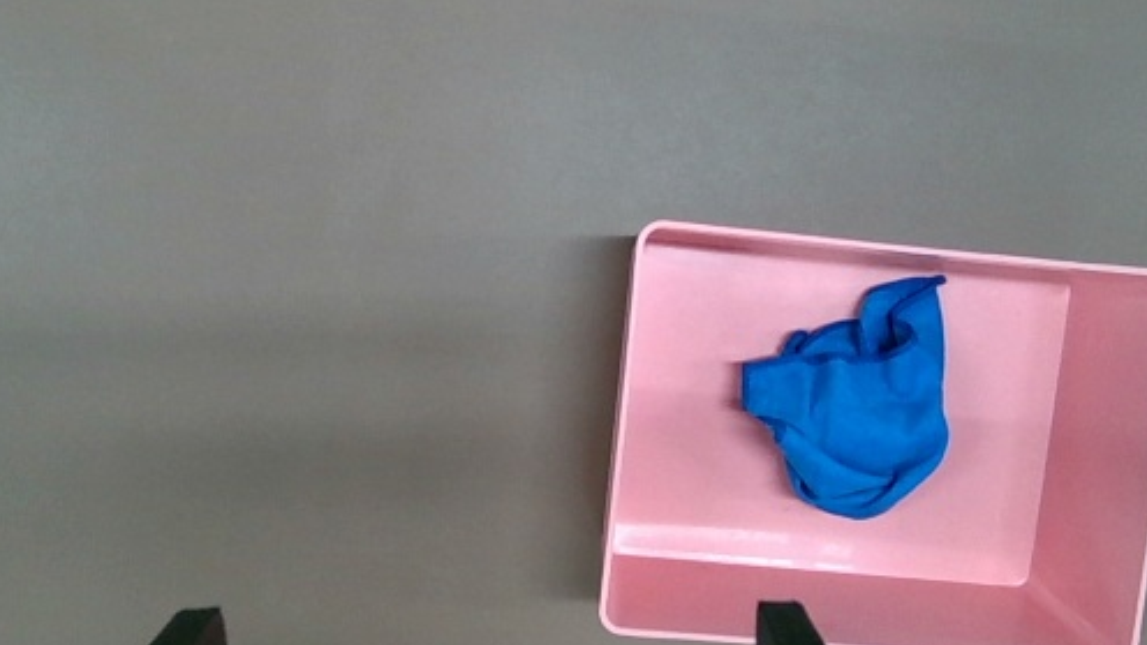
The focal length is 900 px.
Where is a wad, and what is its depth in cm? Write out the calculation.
Position in the image: (859, 398)
Edge pixels: (832, 324), (922, 483)
Size in the image = √((922 - 832)² + (483 - 324)²) = 183 px
Actual size ≈ 11.6 cm
Distance = focal length · actual size / size in the image = 900 · 11.6 / 183 = 57.0 cm
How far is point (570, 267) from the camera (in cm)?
60.5
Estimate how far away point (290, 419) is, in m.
0.61
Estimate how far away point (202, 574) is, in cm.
61.9
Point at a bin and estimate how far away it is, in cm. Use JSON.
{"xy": [847, 599], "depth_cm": 58.6}
